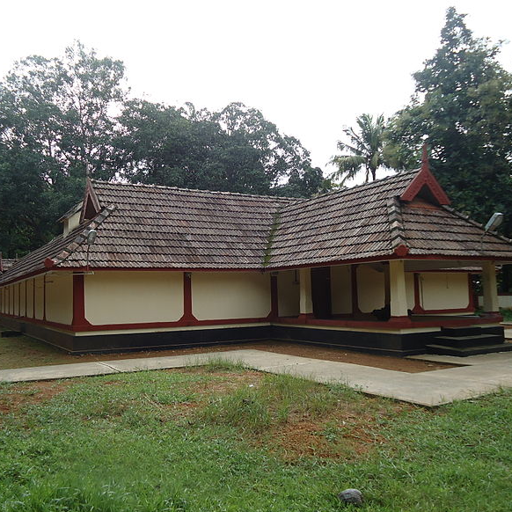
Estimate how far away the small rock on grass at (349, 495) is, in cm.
367.8
